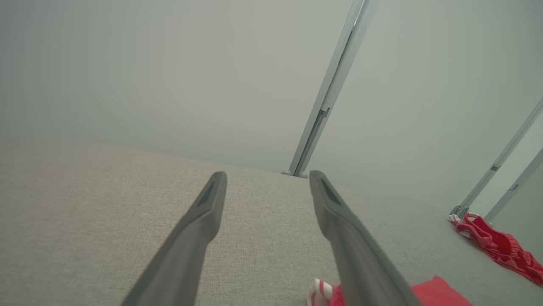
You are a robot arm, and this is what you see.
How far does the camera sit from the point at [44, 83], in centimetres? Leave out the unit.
50.8
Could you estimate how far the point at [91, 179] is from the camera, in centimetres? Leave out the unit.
28.0
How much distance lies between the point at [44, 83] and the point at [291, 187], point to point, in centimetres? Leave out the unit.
67.3
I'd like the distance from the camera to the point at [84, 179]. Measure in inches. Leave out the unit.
10.8
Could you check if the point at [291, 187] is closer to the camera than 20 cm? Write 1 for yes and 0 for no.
0
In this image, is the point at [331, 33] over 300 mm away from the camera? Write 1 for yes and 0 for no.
1
